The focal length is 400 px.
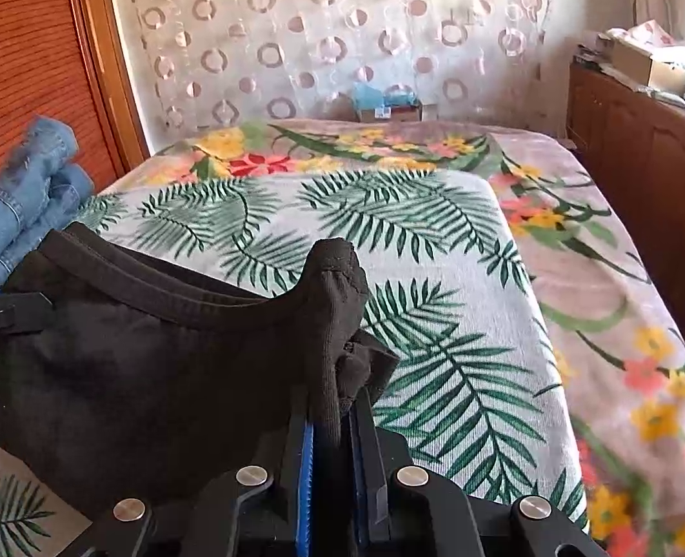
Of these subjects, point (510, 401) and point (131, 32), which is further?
point (131, 32)

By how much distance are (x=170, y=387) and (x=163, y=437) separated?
0.021 meters

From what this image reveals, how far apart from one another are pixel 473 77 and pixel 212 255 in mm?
1924

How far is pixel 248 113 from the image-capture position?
206.2 cm

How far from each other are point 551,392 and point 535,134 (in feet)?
4.518

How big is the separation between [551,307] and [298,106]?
1811 mm

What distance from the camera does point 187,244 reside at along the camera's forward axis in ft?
1.172

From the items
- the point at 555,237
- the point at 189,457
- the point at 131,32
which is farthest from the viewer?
the point at 131,32

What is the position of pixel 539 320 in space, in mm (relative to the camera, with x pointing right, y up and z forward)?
(131, -26, 241)

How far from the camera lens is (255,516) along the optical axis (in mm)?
68

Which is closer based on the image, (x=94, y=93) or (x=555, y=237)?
(x=555, y=237)

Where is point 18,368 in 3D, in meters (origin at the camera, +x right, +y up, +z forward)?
(-0.157, -0.041, 0.142)

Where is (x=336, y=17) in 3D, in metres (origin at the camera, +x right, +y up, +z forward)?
(-0.021, 1.324, 1.702)

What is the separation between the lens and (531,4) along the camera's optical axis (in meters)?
1.474

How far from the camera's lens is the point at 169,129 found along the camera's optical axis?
7.019ft

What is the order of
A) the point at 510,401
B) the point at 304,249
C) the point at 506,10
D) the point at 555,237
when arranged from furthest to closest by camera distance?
1. the point at 506,10
2. the point at 555,237
3. the point at 304,249
4. the point at 510,401

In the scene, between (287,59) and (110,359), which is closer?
(110,359)

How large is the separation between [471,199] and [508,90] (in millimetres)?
1812

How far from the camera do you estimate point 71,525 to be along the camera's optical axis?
146mm

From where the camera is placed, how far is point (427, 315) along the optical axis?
0.255 m

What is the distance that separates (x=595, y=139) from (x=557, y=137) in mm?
345

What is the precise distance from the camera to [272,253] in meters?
0.329

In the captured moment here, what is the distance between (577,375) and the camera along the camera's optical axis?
0.502 meters
